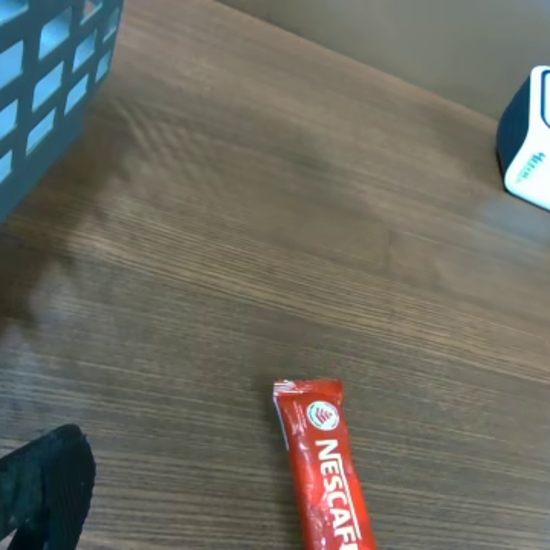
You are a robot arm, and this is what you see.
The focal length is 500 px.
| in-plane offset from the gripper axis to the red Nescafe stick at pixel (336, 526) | left by 0.4 cm / down by 9.6 cm |
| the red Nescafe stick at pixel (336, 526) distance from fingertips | 11.1 cm |
